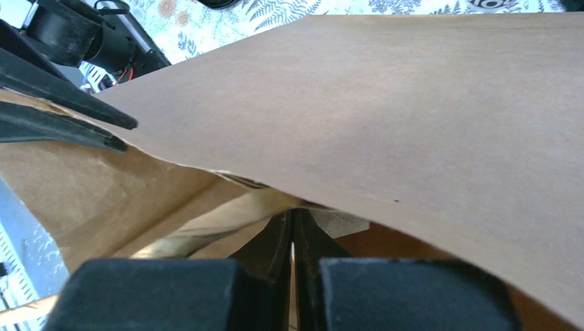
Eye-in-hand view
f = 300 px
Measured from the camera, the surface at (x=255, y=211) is 98mm away.
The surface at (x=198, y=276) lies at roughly 33mm from the camera.
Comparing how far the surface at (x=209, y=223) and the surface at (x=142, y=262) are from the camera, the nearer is the surface at (x=142, y=262).
